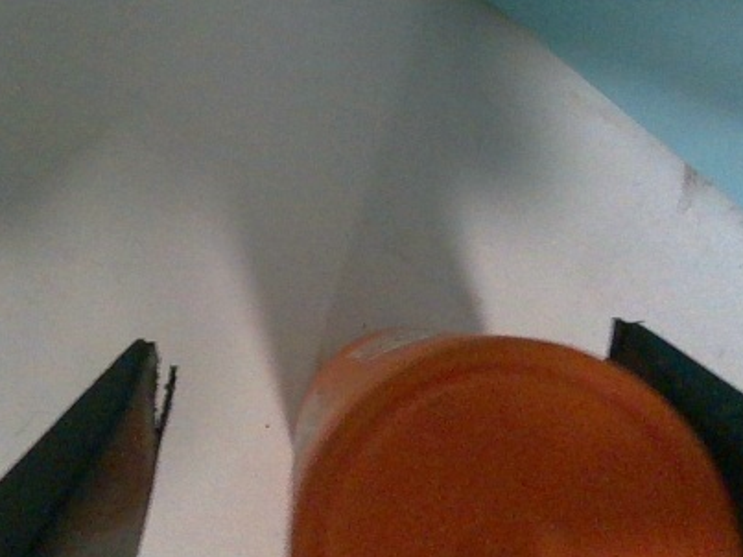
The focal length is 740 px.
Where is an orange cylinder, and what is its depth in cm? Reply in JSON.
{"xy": [515, 489], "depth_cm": 7.3}
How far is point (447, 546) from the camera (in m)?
0.072
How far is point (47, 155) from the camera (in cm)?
15.2
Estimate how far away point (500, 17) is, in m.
0.164
